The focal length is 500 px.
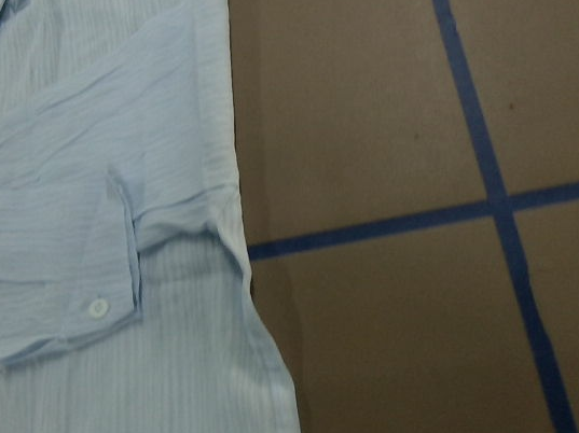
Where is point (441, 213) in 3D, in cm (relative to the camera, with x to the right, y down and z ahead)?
(8.4, -0.2, 27.6)

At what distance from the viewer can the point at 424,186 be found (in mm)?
283

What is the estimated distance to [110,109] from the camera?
1.160 feet

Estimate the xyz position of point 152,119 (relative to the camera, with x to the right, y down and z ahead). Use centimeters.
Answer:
(-9.3, -6.6, 33.8)

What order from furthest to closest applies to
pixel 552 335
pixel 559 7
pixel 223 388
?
pixel 559 7 → pixel 223 388 → pixel 552 335

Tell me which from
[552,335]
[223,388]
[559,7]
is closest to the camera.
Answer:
[552,335]

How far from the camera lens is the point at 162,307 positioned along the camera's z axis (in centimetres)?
29.8

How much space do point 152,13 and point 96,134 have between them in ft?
0.335

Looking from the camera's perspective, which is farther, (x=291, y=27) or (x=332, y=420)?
(x=291, y=27)

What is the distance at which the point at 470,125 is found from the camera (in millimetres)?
287

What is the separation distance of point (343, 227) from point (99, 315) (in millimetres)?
156

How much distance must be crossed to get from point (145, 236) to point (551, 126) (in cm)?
24.4

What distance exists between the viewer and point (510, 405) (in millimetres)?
241

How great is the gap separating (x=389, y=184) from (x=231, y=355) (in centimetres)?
13.2

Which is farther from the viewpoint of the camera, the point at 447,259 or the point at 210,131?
the point at 210,131

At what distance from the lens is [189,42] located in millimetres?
351

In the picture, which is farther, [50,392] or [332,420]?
[50,392]

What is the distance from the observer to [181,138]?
0.323 metres

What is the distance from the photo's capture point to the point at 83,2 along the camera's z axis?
39.3cm

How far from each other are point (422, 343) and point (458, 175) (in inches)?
3.74

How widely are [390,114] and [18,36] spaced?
1.012 feet

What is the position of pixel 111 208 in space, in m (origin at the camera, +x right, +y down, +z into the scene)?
(-0.116, -0.005, 0.323)

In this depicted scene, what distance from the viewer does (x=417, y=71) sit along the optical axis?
1.001 feet
